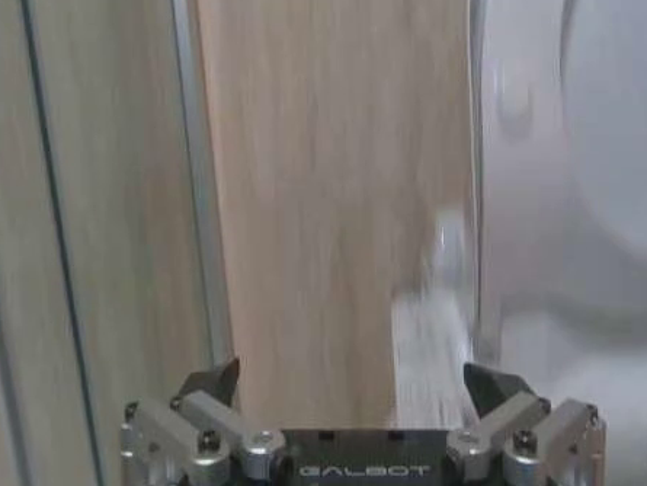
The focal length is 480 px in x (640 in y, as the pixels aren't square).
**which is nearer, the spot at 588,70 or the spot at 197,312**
the spot at 588,70

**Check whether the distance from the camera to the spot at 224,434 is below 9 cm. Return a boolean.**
false

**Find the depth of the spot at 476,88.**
approx. 48.4 cm

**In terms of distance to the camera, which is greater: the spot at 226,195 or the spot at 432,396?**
the spot at 226,195

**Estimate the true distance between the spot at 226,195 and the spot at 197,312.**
approx. 16.9 cm

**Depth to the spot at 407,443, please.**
approx. 13.9 cm

